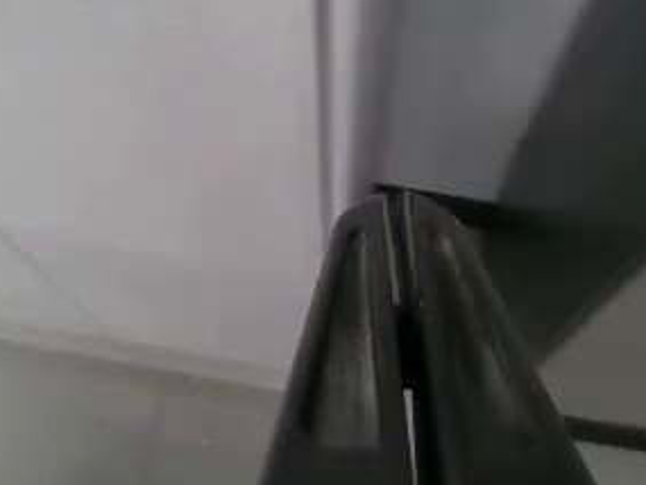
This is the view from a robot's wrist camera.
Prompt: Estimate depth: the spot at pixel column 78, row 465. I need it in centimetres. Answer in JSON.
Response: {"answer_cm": 107.7}

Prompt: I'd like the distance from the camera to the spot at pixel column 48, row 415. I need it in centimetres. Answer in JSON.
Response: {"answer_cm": 110.2}

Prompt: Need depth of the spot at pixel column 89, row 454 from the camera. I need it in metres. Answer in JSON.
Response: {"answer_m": 1.083}

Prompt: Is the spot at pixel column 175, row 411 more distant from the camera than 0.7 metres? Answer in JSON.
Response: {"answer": true}

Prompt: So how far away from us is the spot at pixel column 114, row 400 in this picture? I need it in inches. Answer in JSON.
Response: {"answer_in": 43.6}

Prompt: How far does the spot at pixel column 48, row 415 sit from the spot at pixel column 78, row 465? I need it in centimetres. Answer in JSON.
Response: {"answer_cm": 8.8}

